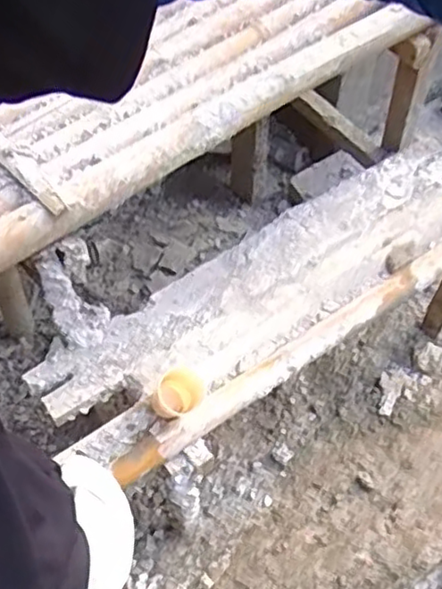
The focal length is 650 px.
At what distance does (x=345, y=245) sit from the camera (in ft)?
4.262

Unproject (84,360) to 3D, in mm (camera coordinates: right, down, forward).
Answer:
(-243, 119, 1143)

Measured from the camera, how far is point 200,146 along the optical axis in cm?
104.6

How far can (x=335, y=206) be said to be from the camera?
135.6 centimetres

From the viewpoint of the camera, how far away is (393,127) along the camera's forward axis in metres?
1.438

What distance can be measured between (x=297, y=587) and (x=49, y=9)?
128.4 centimetres

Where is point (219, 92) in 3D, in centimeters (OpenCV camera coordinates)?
(-0.6, -31.6, 110.6)

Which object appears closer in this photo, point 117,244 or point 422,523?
point 422,523

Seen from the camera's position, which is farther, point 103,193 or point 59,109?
point 59,109

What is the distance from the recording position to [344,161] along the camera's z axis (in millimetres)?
1847

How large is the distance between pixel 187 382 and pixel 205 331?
0.534 feet

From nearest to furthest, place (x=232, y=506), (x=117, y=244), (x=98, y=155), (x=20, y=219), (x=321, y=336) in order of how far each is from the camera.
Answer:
(x=20, y=219) → (x=98, y=155) → (x=321, y=336) → (x=232, y=506) → (x=117, y=244)

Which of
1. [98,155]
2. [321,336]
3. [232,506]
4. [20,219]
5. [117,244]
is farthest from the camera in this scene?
[117,244]

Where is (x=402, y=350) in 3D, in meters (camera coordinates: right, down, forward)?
(0.444, 0.143, 1.634)

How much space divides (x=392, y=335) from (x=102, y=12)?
1.514 m

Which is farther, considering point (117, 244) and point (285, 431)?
point (117, 244)

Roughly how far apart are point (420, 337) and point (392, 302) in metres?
0.451

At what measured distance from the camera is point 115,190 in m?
0.985

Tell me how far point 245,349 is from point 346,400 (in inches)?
20.36

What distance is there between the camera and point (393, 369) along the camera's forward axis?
5.273ft

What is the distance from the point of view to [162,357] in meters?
1.156

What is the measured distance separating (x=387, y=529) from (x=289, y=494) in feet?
0.717

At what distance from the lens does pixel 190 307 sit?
1218mm
